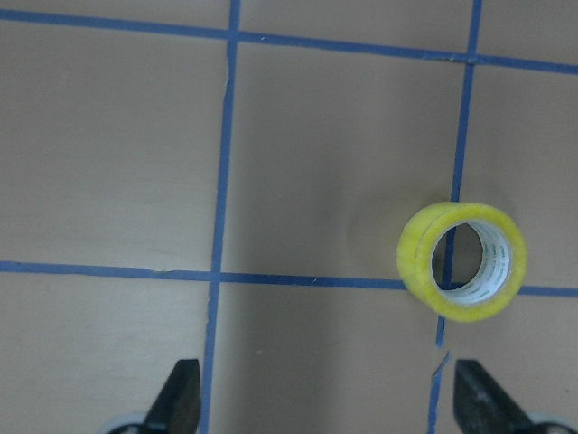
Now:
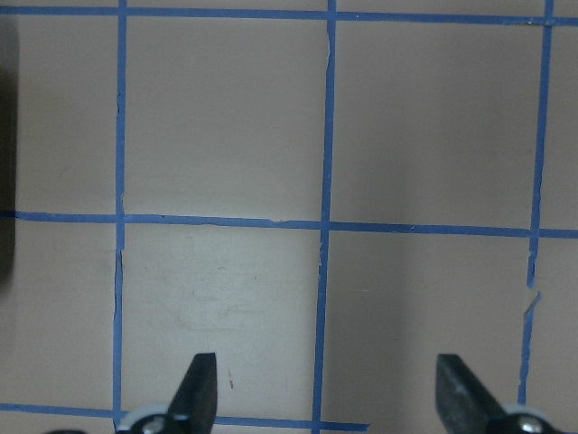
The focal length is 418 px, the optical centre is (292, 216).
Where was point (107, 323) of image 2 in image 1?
out of view
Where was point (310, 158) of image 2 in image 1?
[199, 199]
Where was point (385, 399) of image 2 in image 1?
out of view
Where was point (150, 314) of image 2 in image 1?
out of view
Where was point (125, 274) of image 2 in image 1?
out of view
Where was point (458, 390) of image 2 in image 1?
on the gripper
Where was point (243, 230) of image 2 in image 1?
[116, 281]
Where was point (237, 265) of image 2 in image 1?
[109, 323]
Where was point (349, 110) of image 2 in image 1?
[246, 146]
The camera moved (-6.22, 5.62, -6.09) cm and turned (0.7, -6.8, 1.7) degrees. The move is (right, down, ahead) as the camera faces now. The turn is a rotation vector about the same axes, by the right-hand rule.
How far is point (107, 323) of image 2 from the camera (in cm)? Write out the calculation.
In image 1: out of view, so can't triangulate
Depth by eye ≈ 48.7 cm
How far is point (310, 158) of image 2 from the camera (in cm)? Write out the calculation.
In image 1: (199, 199)
Lens distortion: small
Corrected for the turn = (199, 199) rotated by (-0.7, 6.8, -1.7) degrees = (250, 206)
Shift in x = 250 - 310 = -60 px
Pixels from centre = 250 - 292 = -42 px
Depth = (focal length · move right - pixels from centre · move ahead) / shift = (418 · (-6.22) - (-42) · (-6.09)) / (-60) = (-2599.96 - 255.78) / (-60) = -2855.74 / (-60) = 47.6 cm
